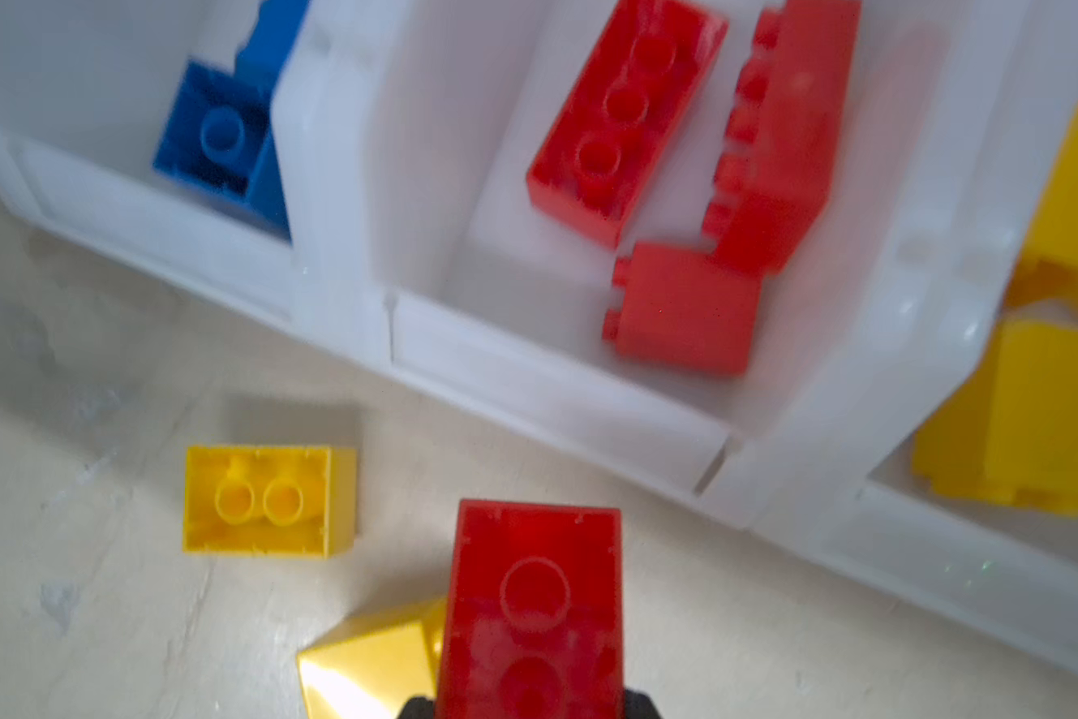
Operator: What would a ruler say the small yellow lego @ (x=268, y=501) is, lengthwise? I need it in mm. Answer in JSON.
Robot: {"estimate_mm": 53}
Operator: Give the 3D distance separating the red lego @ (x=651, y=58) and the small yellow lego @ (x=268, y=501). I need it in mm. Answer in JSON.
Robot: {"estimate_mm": 172}
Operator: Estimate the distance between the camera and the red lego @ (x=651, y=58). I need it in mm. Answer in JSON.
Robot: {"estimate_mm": 162}
